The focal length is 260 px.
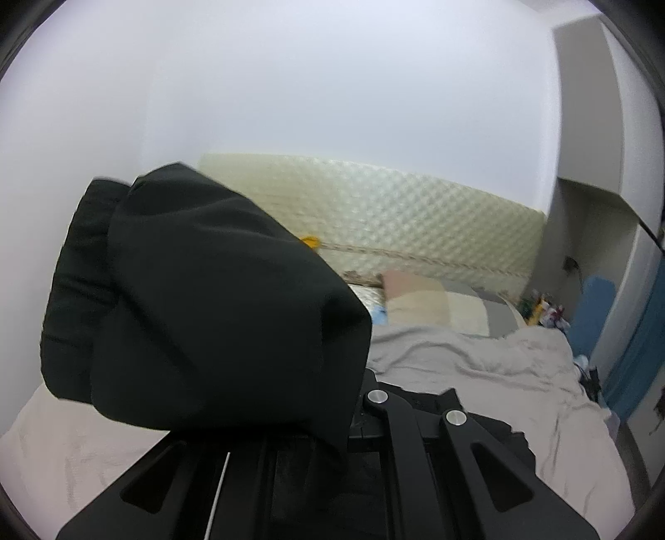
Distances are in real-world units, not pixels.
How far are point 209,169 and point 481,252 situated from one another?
52.36 inches

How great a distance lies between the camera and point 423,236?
41.51 inches

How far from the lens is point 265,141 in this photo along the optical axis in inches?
40.54

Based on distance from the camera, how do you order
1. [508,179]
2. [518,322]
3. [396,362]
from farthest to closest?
1. [508,179]
2. [518,322]
3. [396,362]

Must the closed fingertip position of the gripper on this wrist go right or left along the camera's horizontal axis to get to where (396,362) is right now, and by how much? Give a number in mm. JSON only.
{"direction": "right", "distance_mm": 185}

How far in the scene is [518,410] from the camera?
1.640 feet

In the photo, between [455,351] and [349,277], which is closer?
[455,351]

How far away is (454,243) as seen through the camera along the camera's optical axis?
1043 mm

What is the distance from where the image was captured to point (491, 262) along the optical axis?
1053 mm

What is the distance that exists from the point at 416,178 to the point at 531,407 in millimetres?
954

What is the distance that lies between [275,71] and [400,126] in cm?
64.2

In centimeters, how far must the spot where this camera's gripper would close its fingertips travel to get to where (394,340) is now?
59.5

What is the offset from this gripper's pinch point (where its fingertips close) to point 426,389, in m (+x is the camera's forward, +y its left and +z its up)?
(0.457, -0.257, -0.246)

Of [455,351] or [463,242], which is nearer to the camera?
[455,351]

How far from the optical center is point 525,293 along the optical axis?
113.1cm

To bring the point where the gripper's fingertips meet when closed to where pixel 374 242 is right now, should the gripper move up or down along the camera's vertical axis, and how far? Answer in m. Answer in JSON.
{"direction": "up", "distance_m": 0.199}

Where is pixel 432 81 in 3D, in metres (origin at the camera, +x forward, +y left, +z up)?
(0.842, -0.483, 0.917)

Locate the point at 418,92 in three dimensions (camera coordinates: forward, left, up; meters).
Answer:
(0.874, -0.412, 0.853)

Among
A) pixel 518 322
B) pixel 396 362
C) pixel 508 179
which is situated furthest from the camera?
pixel 508 179

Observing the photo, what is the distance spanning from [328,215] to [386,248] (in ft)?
0.95

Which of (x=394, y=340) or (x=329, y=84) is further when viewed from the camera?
(x=329, y=84)

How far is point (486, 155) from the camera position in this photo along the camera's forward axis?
949 mm

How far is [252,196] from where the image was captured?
1053mm

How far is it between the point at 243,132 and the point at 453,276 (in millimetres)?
1197

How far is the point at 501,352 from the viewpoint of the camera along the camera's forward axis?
0.69 m

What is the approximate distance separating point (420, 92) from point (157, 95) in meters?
1.40

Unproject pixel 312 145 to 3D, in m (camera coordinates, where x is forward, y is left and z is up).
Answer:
(1.023, 0.065, 0.599)
